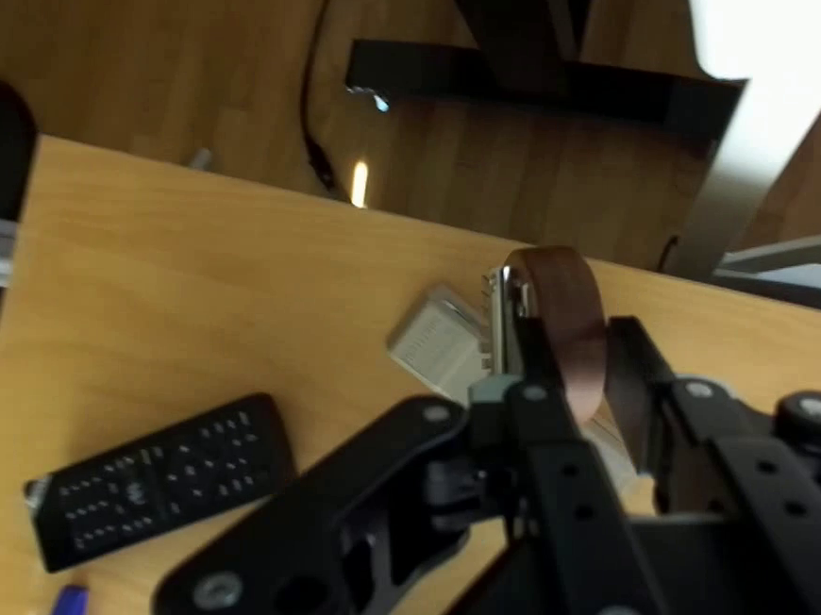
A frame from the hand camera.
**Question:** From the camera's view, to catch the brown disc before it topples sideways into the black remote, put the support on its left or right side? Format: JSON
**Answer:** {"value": "left"}

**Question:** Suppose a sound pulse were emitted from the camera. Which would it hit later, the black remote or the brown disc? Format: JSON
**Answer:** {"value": "the black remote"}

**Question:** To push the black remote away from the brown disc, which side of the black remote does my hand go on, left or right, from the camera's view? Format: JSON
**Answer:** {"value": "right"}

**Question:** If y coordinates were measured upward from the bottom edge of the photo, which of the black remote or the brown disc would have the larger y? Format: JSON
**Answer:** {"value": "the brown disc"}

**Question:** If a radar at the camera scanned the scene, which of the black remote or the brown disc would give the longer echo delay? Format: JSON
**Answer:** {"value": "the black remote"}

